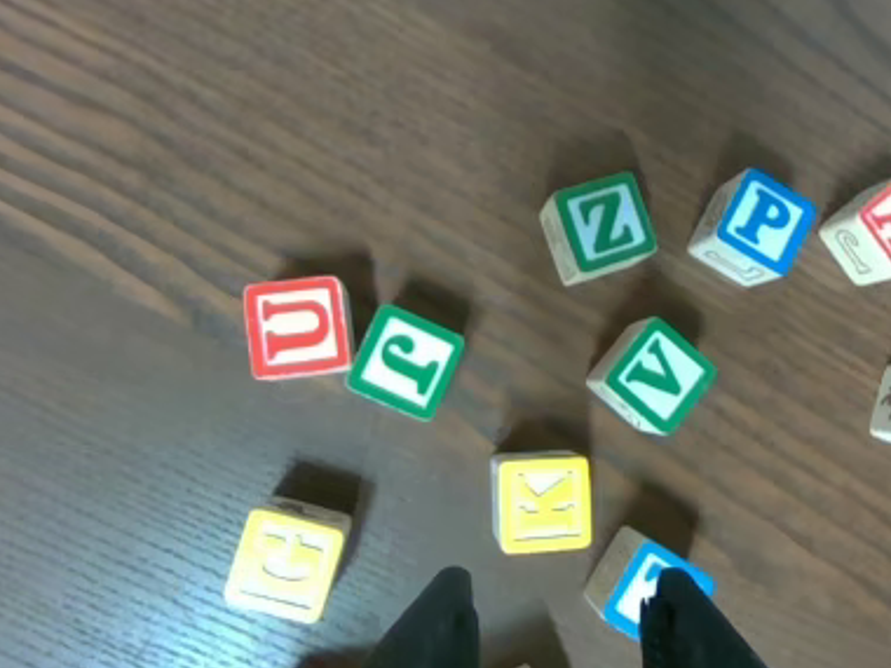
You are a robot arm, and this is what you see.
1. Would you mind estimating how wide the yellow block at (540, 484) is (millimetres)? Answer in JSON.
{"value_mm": 31}
